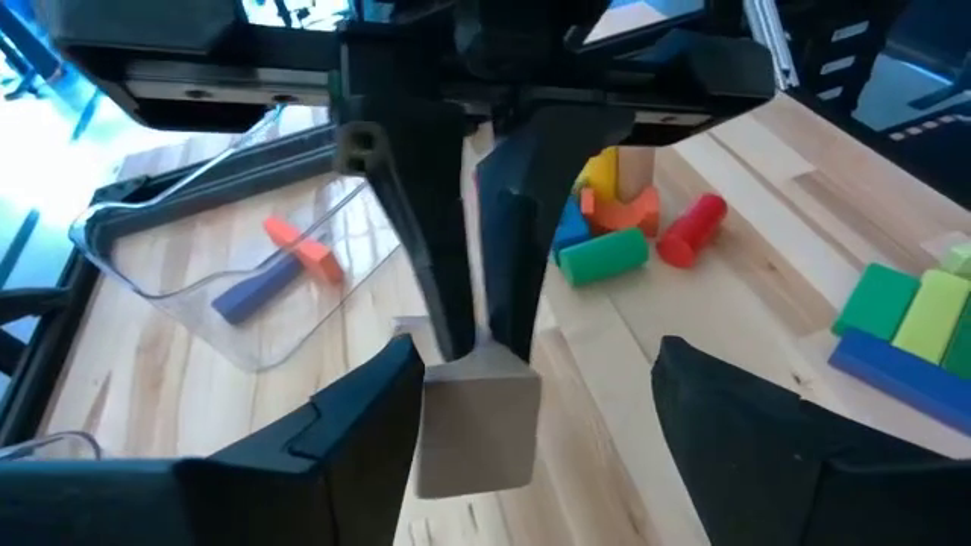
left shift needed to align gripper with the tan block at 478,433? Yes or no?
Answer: Yes.
